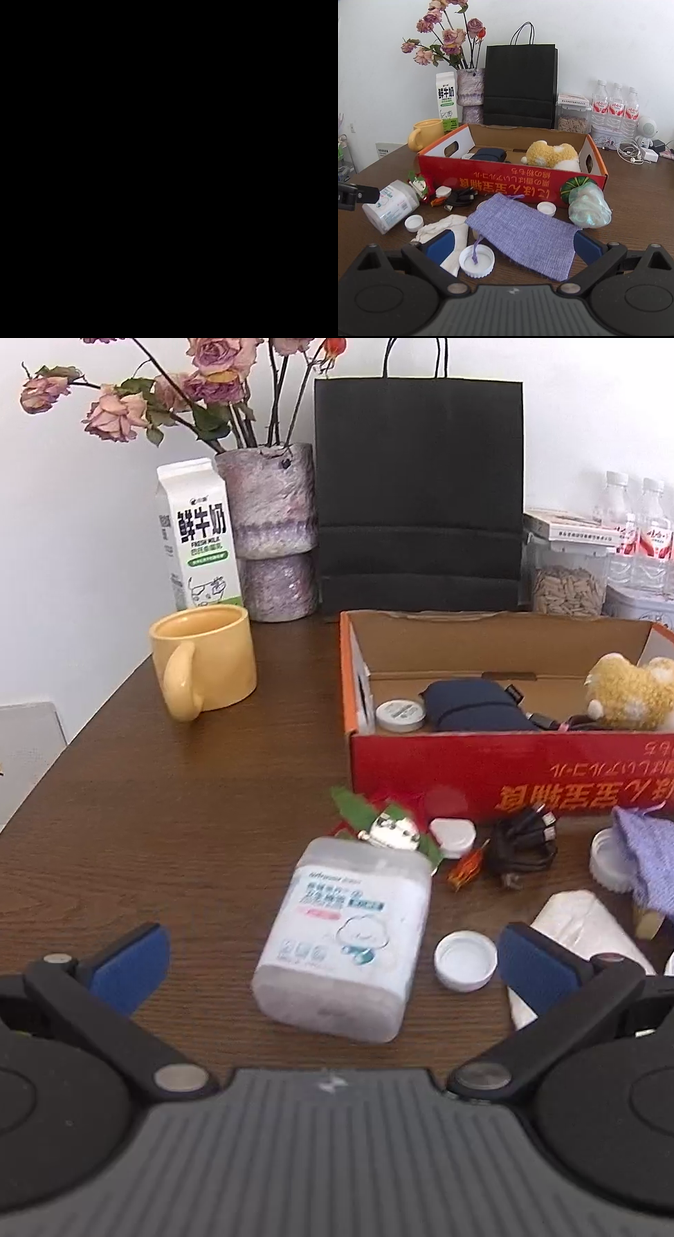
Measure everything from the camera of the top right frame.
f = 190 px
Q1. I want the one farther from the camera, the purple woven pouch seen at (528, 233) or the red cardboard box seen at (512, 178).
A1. Probably the red cardboard box.

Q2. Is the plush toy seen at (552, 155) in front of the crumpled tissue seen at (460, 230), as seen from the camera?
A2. No

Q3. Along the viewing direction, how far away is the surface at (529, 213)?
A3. Maybe 271 mm.

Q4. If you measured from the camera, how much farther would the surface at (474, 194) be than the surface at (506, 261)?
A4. Around 106 mm, I think.

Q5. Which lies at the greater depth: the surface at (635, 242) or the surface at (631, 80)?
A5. The surface at (631, 80) is the more distant one.

